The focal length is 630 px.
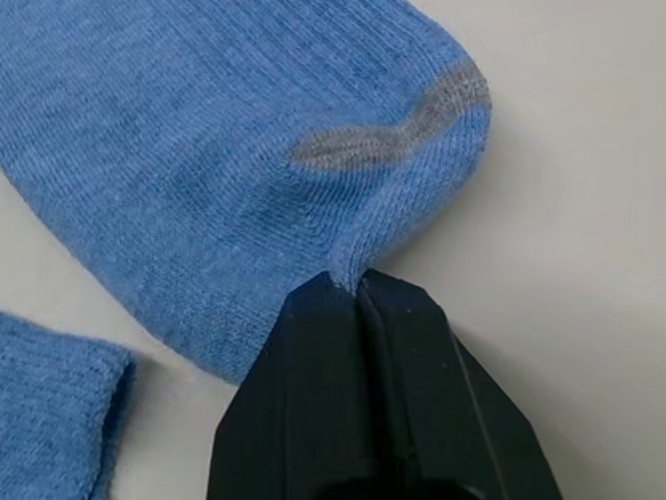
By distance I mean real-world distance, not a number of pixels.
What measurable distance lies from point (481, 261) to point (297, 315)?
0.040m

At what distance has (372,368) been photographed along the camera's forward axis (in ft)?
0.241

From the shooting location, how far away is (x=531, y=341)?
0.101 m

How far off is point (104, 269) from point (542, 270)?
0.073 metres

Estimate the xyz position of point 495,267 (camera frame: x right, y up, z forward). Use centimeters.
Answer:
(2.7, -0.3, 10.5)

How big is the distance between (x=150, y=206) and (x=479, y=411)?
0.066 meters

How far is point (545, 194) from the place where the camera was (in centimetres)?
11.1

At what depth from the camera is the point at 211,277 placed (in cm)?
9.9

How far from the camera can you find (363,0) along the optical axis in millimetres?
119

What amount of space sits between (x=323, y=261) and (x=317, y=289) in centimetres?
1.2

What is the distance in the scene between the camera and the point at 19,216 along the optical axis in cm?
11.4

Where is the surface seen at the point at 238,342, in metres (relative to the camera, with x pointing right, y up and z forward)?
(-0.014, -0.014, 0.095)

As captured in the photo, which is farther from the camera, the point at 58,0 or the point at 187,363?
the point at 58,0

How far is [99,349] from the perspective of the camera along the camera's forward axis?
0.097 metres

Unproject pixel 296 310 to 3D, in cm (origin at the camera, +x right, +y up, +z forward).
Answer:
(-0.5, -0.8, 8.0)

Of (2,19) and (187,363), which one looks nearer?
(187,363)

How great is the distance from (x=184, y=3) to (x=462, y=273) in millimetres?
80

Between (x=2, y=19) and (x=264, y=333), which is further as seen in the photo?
(x=2, y=19)

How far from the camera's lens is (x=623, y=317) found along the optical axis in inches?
4.10

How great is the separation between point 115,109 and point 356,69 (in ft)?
0.154

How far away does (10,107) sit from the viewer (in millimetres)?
119
